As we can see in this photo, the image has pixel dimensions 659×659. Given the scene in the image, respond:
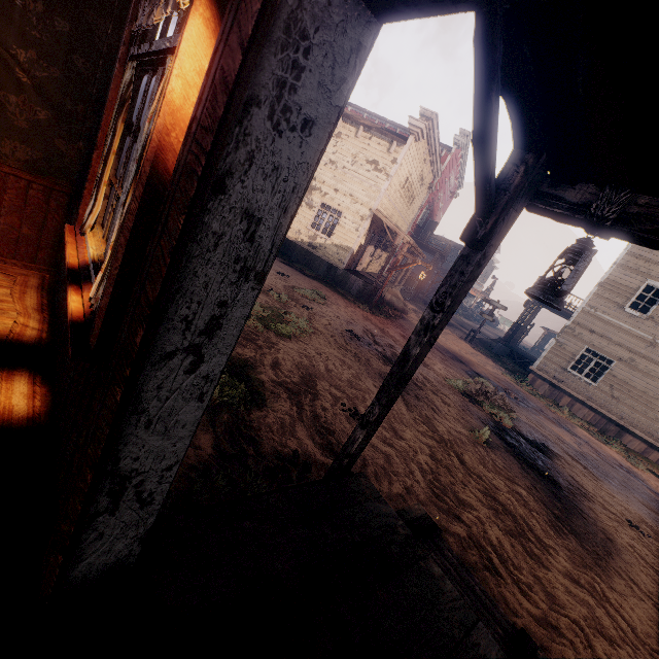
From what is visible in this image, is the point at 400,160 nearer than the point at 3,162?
No

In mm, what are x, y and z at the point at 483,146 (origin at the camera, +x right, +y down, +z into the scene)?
(801, -951, 1715)

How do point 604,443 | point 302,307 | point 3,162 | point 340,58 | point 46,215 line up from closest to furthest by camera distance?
point 340,58, point 3,162, point 46,215, point 302,307, point 604,443

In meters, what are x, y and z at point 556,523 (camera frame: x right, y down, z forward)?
(4.08, 3.49, 5.92)

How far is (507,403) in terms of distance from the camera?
10781mm

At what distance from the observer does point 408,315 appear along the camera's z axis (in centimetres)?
2014

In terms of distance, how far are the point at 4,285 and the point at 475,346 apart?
23372 millimetres

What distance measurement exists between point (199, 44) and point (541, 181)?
2.08 m

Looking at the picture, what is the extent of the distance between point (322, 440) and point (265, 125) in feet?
14.6

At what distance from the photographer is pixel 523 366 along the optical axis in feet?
73.3

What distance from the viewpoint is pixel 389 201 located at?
55.8 feet

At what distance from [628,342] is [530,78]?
19.9 m

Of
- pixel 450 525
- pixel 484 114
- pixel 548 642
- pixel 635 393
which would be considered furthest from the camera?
pixel 635 393

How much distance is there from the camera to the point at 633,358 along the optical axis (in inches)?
625

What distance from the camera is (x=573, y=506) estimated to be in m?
6.90

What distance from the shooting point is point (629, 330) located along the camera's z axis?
1603cm

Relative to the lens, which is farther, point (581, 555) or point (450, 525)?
point (581, 555)

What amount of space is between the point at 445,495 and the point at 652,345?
676 inches

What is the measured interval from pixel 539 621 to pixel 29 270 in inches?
255

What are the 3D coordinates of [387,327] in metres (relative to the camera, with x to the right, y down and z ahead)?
(2.48, -0.07, 14.02)

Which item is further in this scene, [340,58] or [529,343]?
[529,343]

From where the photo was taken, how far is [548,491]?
6.98 metres

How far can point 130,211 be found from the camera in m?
1.14
